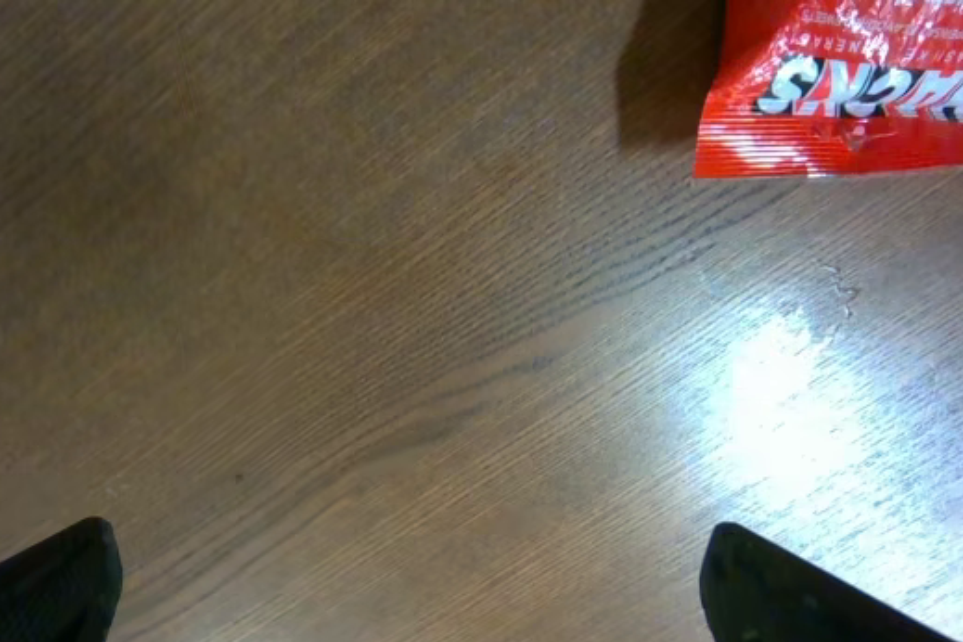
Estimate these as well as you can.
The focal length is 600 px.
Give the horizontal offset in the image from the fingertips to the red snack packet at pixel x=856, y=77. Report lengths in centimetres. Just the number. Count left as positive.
-14.6
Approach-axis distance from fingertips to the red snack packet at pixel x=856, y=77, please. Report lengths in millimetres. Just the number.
142
